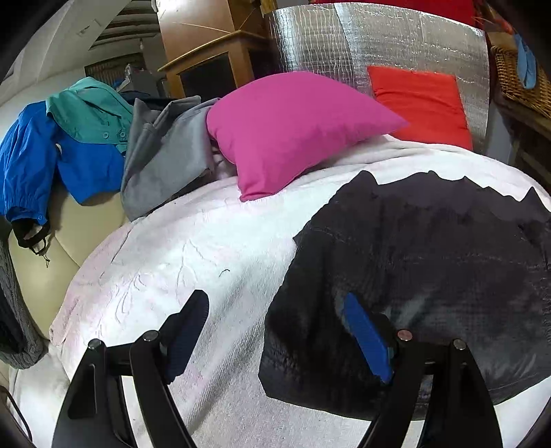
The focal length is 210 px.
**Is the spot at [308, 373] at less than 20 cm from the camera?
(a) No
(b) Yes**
(b)

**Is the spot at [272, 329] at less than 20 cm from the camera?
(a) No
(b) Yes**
(b)

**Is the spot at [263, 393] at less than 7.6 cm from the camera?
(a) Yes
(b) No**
(b)

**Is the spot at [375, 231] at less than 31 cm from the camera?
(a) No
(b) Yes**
(b)

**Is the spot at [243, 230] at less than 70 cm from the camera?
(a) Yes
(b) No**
(a)

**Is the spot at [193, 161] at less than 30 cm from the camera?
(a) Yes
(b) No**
(b)

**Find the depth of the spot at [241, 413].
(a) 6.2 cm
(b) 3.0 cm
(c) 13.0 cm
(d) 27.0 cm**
(c)

